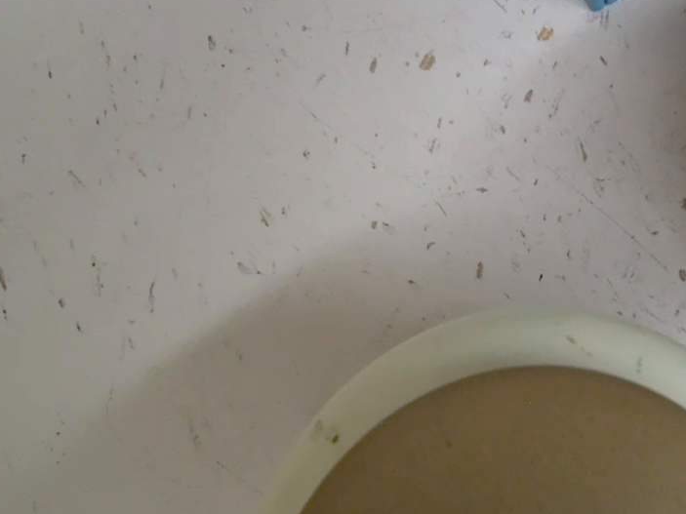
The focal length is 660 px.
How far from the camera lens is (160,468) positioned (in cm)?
25.0

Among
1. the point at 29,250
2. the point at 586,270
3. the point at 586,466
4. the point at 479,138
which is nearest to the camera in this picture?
the point at 586,466

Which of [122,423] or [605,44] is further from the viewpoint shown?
[122,423]

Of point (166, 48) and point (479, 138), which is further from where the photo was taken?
point (166, 48)

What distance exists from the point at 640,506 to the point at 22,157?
0.260 metres

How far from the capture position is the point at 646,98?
0.718 ft

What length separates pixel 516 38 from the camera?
0.785 feet

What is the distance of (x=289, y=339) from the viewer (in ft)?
0.802

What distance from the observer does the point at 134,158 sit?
0.276 m

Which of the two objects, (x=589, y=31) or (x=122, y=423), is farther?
(x=122, y=423)

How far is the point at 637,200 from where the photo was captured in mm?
213

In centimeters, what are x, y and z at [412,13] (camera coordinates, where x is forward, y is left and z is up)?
(25.4, -2.8, 8.6)

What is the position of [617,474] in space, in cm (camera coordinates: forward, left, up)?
(9.6, -4.4, -3.3)

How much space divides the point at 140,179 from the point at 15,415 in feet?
0.285

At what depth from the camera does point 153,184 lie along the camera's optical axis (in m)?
0.272

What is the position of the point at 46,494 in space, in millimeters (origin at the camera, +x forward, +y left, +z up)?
(261, 94, -76)

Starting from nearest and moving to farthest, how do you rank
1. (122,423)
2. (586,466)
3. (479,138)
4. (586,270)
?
1. (586,466)
2. (586,270)
3. (479,138)
4. (122,423)

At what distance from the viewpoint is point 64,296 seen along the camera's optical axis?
274 mm

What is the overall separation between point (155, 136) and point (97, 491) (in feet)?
0.390

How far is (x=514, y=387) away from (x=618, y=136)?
14.8cm

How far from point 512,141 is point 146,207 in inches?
5.28

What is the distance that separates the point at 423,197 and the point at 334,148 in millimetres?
38

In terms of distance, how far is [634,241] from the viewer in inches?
8.32
